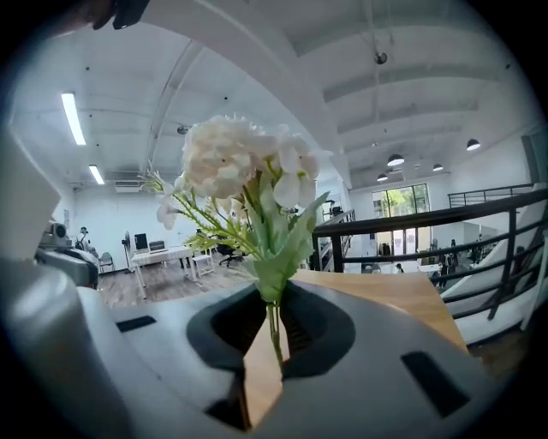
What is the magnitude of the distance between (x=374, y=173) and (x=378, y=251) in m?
4.11

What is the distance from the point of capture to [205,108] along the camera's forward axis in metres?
2.08

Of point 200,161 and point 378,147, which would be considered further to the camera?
point 378,147

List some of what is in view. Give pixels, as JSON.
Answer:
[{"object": "stems", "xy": [275, 330]}, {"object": "black railing", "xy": [479, 224]}]

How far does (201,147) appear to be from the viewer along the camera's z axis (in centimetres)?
6.8

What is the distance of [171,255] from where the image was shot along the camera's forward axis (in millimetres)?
2134

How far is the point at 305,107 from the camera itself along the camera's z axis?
3.523 feet

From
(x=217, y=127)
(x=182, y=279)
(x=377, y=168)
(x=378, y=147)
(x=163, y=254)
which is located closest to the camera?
(x=217, y=127)

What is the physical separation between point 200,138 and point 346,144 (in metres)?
5.40

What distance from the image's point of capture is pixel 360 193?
5433 mm

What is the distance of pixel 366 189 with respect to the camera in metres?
5.26

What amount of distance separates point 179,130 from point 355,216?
23.210ft

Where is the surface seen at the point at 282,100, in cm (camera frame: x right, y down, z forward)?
(8.3, -107.8, 94.6)

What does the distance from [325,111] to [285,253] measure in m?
3.89

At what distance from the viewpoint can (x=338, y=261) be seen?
76.4cm

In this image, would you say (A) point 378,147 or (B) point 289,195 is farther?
(A) point 378,147

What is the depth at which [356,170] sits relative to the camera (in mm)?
5412

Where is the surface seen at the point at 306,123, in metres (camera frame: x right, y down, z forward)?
(0.384, -1.135, 1.319)
